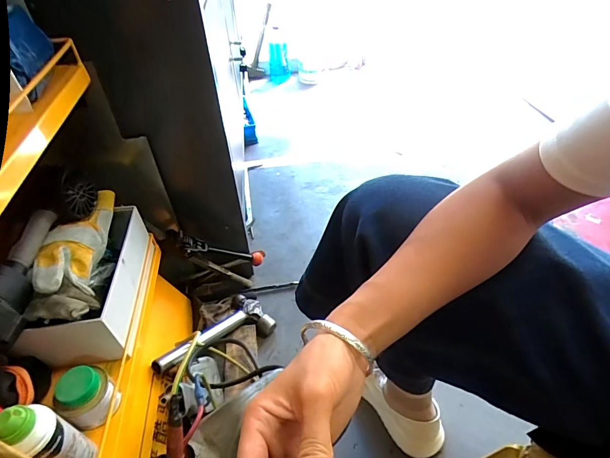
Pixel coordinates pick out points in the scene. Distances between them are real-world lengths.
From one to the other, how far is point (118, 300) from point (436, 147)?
3.621 feet

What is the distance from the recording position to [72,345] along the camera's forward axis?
1.707 ft

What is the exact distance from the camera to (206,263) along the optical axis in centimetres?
85.6

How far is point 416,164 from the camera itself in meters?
1.410

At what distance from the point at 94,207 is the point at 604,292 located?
2.267 ft

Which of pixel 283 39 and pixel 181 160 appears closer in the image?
pixel 181 160

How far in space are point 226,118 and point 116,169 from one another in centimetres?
56.9

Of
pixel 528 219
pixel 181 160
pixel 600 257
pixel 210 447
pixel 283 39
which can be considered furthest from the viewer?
pixel 283 39

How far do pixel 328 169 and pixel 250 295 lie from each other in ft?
2.013

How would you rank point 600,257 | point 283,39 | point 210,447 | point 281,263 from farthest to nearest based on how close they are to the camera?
point 283,39 > point 281,263 > point 210,447 > point 600,257

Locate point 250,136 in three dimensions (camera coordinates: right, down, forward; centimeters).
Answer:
(-21.5, -36.2, 145.1)

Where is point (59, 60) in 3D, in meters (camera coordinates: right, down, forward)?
(-0.327, -0.223, 0.490)

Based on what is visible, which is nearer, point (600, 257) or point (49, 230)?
point (600, 257)

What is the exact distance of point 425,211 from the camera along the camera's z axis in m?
0.394

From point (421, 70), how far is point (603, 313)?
739 mm

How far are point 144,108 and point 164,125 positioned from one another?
0.052 meters

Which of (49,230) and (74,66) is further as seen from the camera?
(49,230)

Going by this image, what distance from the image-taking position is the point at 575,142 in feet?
0.869

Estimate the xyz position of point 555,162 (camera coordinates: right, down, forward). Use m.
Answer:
(0.190, -0.050, 0.280)

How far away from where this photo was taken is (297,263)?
1.049m

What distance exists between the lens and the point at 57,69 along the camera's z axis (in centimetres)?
48.9

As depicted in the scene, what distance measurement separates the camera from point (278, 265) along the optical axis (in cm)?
103.0

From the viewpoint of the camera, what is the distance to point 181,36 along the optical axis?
59.1 cm
